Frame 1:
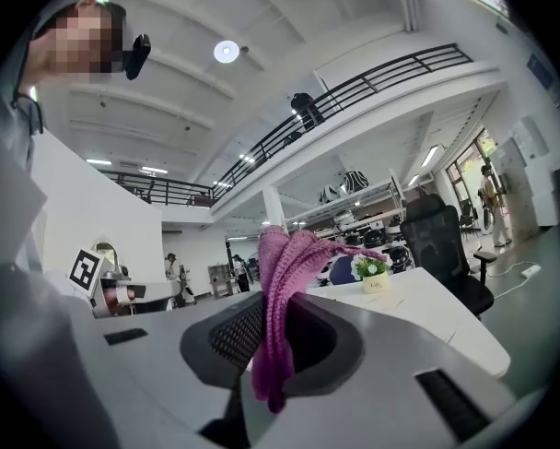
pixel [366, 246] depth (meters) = 1.88
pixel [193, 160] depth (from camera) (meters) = 5.60
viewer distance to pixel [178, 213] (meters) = 3.38
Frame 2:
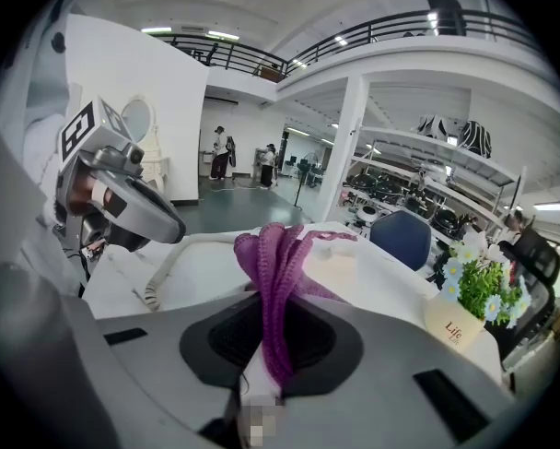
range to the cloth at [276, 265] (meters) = 0.10
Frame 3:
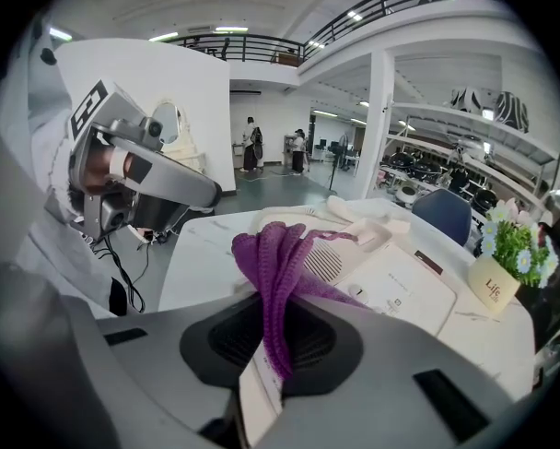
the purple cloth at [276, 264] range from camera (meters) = 0.10
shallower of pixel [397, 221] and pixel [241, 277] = pixel [241, 277]
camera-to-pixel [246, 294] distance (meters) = 0.09
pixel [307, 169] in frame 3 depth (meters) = 4.44
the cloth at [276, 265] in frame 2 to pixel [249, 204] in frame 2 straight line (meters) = 2.68
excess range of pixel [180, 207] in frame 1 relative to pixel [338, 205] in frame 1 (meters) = 1.26
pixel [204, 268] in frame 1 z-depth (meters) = 4.50
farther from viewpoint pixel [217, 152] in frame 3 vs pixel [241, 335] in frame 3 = pixel [217, 152] in frame 3
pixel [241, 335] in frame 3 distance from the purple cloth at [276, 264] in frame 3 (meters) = 0.05
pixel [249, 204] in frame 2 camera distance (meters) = 2.67
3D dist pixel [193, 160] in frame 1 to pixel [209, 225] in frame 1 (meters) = 3.56
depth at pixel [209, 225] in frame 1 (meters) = 4.62
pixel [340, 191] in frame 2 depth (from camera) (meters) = 1.95
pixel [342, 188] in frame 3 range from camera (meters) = 3.29
